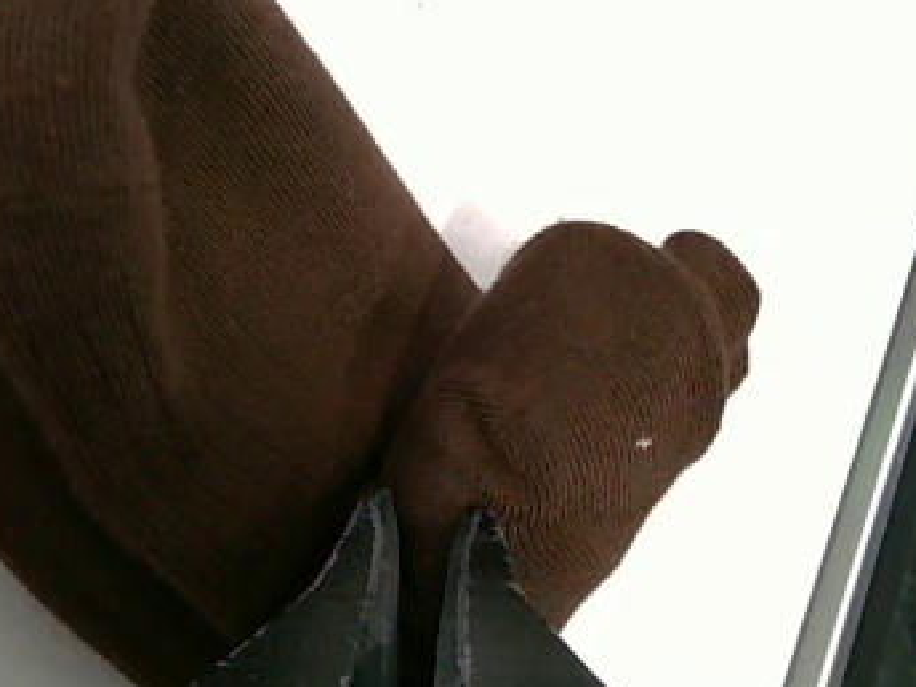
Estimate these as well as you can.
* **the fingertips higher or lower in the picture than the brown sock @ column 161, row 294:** lower
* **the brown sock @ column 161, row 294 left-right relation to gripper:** left
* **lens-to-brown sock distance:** 120 mm
